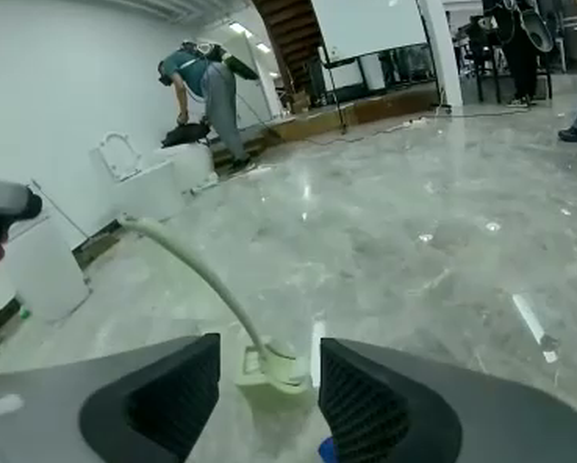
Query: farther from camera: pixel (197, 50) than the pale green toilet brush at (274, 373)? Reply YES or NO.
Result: YES
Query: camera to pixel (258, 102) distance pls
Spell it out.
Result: four hundred thirty-two centimetres
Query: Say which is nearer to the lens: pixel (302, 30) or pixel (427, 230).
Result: pixel (427, 230)
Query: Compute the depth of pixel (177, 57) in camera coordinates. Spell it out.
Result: one hundred sixty-six centimetres
